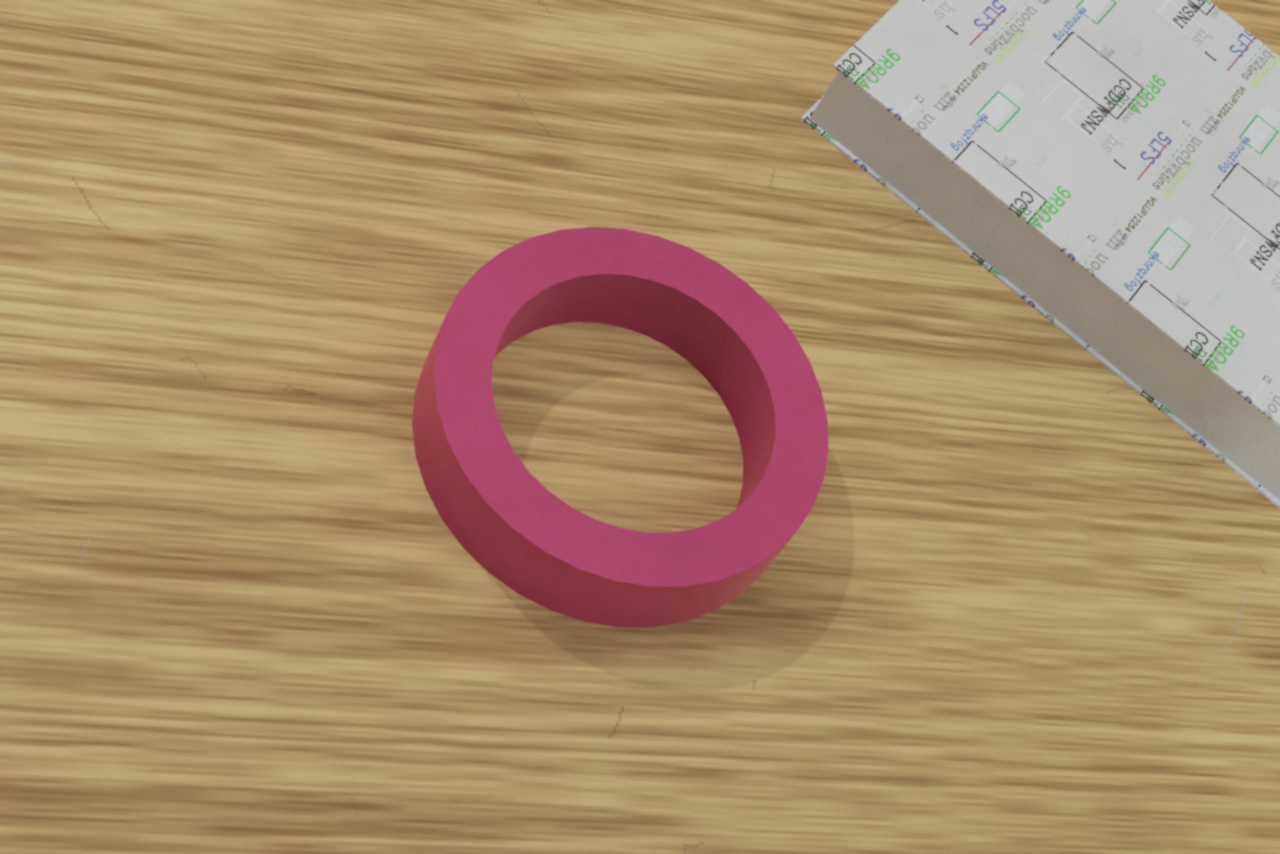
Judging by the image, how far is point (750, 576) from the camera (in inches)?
22.30

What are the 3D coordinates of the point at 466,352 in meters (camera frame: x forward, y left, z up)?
(0.561, 0.043, 0.019)

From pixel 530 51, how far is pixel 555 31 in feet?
0.039

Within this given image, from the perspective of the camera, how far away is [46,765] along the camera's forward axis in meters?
0.500

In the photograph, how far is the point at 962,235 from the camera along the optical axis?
0.662m

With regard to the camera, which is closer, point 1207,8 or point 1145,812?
point 1145,812

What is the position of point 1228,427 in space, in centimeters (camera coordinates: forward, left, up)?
(64.7, -17.0, 0.0)

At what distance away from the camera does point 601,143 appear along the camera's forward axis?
64.0 cm

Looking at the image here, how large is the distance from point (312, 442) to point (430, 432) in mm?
31

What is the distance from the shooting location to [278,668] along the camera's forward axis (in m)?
0.529

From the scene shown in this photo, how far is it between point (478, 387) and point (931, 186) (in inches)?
6.76

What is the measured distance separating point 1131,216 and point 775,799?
0.215 meters

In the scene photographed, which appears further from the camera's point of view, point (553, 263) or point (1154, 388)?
point (1154, 388)

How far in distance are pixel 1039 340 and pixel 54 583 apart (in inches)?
11.53

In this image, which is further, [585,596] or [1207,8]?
[1207,8]

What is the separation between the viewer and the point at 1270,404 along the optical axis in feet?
2.086

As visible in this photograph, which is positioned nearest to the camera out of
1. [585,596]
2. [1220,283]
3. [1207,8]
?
[585,596]

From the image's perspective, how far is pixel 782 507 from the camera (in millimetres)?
568

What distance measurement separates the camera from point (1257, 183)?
67.9 centimetres

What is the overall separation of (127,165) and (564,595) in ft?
0.534

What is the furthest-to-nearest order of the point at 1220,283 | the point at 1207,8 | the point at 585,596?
the point at 1207,8, the point at 1220,283, the point at 585,596

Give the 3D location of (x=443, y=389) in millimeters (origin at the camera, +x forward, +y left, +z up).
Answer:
(554, 49, 9)

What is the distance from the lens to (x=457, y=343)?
56.2 cm
